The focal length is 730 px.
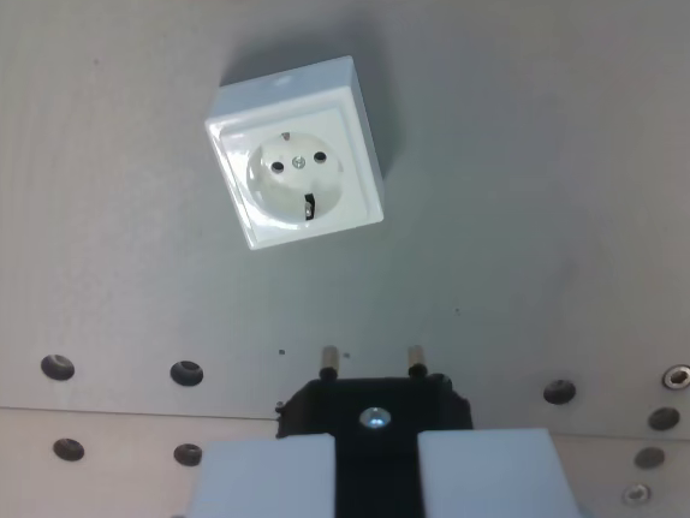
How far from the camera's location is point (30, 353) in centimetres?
40.4

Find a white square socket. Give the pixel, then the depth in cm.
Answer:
(296, 153), 31.2 cm

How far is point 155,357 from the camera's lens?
0.40 metres

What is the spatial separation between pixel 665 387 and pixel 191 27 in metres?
0.31

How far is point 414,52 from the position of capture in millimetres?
324

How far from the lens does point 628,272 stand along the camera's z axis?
1.239ft

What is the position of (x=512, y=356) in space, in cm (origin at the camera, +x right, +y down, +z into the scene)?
(9.2, 5.3, 40.3)

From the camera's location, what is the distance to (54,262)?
0.38 m

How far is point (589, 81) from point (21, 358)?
1.063ft

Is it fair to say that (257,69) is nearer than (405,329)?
Yes

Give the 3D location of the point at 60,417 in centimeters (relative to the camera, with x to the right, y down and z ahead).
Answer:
(-16.2, 9.1, 42.5)

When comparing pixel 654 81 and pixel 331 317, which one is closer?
pixel 654 81

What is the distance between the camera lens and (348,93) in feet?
0.94

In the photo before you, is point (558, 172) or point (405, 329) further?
point (405, 329)

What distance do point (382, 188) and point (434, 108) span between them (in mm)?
43

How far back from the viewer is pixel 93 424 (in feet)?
1.40

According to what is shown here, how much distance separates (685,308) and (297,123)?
0.23m

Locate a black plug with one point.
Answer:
[378,415]

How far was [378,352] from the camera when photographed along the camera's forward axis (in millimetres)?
401
